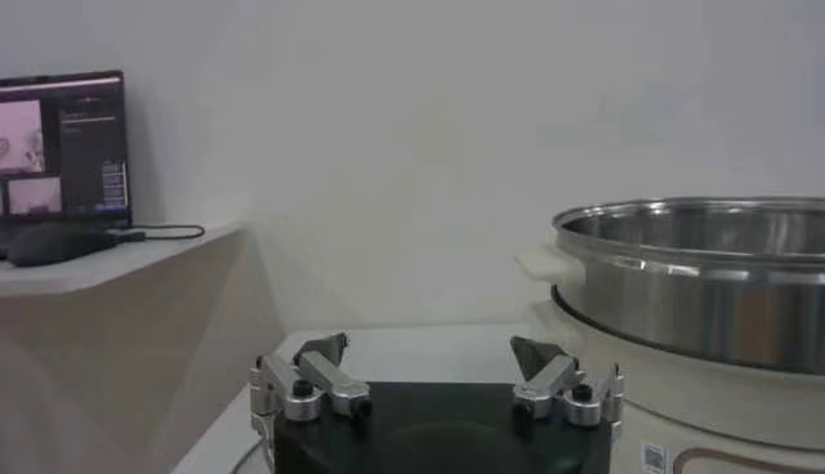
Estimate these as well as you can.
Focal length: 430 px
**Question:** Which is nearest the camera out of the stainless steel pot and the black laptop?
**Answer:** The stainless steel pot

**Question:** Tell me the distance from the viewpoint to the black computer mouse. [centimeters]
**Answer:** Approximately 47.0 centimeters

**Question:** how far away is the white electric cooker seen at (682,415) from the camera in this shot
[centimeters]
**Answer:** Approximately 29.7 centimeters

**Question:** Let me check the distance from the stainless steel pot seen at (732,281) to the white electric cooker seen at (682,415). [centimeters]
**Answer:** Approximately 10.6 centimeters

